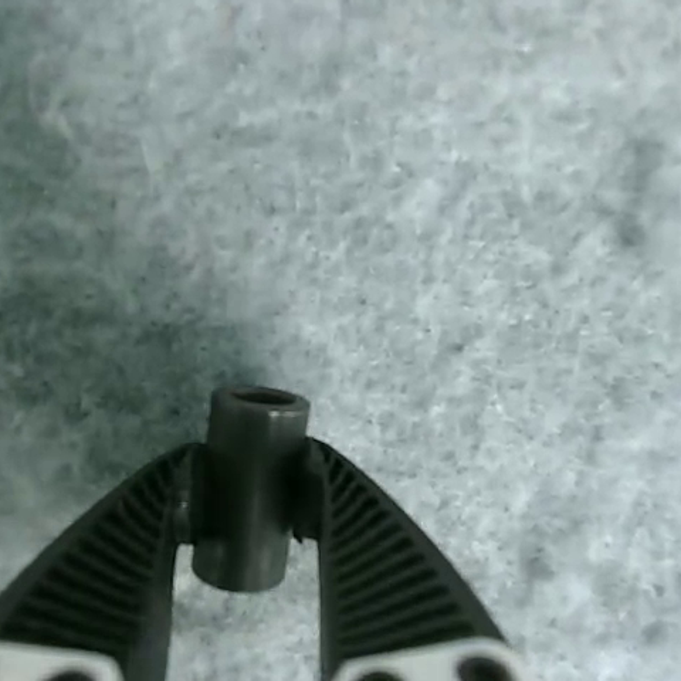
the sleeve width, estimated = 2.1 cm.
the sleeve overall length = 3.8 cm.
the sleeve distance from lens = 11.6 cm.
